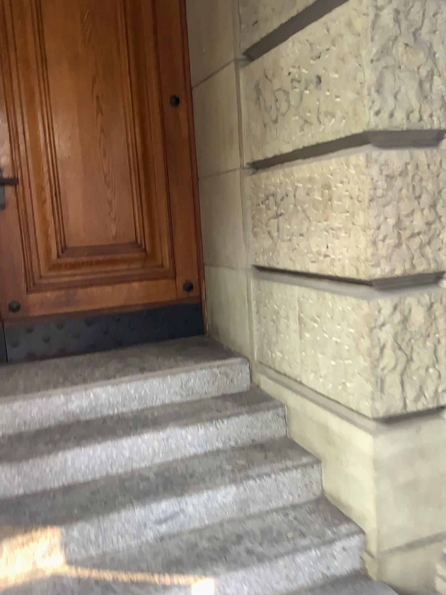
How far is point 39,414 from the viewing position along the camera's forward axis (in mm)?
2633

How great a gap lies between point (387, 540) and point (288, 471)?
1.51 ft

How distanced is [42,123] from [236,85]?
1099mm

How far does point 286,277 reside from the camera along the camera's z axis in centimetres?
260

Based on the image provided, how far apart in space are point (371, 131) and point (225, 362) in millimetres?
1437

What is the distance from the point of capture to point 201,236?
11.7 feet

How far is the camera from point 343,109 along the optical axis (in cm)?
208

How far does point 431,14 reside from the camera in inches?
79.3

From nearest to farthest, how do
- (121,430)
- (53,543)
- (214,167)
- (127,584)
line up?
(127,584) → (53,543) → (121,430) → (214,167)

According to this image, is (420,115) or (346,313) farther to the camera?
(346,313)

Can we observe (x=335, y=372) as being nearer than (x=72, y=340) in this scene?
Yes

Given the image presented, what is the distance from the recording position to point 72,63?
10.4 feet

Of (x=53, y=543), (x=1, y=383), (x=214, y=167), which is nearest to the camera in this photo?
(x=53, y=543)

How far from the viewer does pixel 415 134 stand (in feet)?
6.81

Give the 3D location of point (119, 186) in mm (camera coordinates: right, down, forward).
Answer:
(-598, -638, 3347)

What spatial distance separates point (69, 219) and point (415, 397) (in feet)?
6.82

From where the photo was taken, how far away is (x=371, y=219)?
2.06 m

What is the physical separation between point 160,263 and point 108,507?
1.59 meters

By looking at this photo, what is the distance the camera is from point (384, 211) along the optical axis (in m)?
2.08

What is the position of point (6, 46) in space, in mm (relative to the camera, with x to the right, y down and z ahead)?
(-1131, -1310, 3035)

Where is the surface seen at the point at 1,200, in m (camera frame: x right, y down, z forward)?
(-1.18, -0.52, 3.11)

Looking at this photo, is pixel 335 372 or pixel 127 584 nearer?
pixel 127 584

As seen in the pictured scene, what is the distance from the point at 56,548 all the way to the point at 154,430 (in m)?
0.66
